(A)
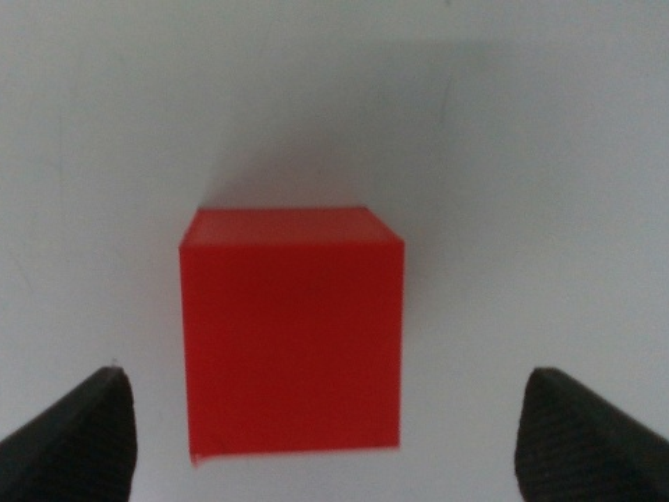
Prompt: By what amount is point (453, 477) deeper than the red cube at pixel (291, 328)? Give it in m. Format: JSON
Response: {"estimate_m": 0.070}

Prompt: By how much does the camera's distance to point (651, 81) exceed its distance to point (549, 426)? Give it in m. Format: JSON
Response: {"estimate_m": 0.077}

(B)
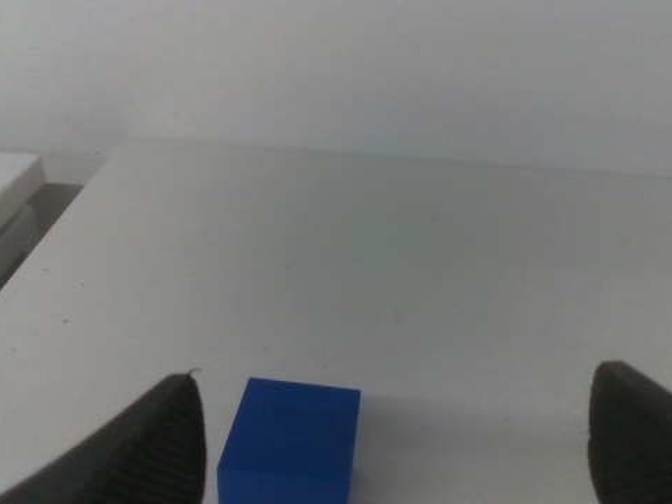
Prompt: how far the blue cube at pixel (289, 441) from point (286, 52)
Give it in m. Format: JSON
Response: {"estimate_m": 0.410}

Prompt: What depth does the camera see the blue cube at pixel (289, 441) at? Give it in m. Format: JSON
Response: {"estimate_m": 0.258}

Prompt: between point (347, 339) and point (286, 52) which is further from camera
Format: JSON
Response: {"estimate": "point (286, 52)"}

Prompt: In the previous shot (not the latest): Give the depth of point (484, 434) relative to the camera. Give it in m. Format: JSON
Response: {"estimate_m": 0.203}

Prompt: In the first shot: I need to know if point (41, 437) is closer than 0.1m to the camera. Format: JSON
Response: {"estimate": true}

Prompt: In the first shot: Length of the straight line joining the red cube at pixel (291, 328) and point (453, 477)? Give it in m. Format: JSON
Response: {"estimate_m": 0.101}

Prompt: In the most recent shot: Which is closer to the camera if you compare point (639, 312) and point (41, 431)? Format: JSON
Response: {"estimate": "point (41, 431)"}

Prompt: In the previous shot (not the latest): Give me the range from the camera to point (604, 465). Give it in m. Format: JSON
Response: {"estimate_m": 0.093}

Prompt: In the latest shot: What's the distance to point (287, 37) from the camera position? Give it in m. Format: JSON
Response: {"estimate_m": 0.570}

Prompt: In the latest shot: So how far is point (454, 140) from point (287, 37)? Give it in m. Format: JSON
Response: {"estimate_m": 0.182}

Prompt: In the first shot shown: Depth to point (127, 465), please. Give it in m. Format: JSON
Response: {"estimate_m": 0.112}

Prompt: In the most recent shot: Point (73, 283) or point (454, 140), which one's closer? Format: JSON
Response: {"estimate": "point (73, 283)"}

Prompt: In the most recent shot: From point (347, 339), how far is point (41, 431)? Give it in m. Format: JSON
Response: {"estimate_m": 0.169}

